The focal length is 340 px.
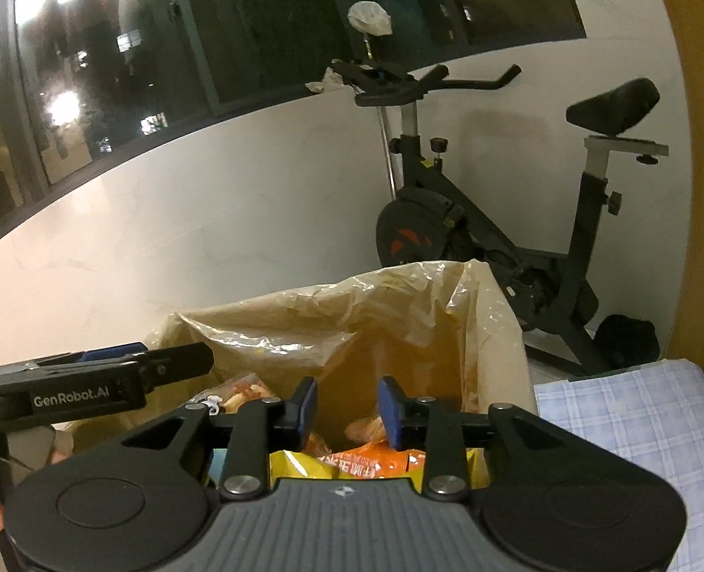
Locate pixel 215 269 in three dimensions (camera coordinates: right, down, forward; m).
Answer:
(-0.455, -0.059, 1.105)

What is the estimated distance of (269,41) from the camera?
1.14 meters

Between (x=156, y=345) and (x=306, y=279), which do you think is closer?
(x=156, y=345)

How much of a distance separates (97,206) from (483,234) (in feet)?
3.77

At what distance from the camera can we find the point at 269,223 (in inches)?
47.18

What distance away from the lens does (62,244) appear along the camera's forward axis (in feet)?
2.60

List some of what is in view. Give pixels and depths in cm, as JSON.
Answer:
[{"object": "blue checked cloth", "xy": [627, 432], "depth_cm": 26.7}]

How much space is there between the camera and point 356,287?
0.894ft

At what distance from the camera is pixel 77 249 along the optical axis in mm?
824

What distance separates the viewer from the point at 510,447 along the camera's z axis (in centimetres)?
6.4

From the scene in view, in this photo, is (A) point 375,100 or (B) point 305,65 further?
(B) point 305,65

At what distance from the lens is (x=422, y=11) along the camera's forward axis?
1.06 meters

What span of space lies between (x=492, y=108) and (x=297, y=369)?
3.501ft

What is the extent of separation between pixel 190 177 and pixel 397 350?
99.8 centimetres

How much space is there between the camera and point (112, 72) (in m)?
0.87

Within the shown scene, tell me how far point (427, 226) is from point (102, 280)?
1045 millimetres

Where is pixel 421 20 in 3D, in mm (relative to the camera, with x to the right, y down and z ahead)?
(287, -1069, 1087)

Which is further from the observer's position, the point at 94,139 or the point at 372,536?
the point at 94,139
